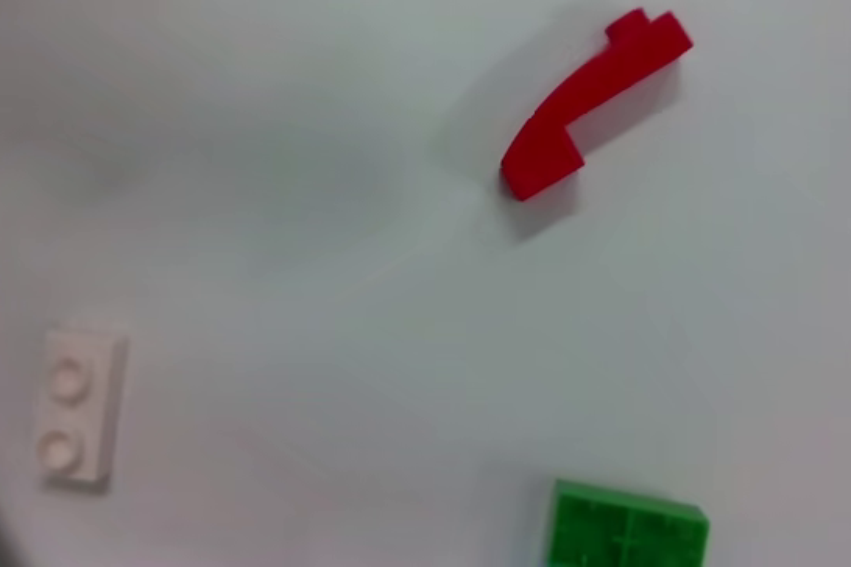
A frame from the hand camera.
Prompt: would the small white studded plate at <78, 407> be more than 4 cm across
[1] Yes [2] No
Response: 2

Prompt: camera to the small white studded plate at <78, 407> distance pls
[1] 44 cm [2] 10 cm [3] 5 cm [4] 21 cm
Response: 4

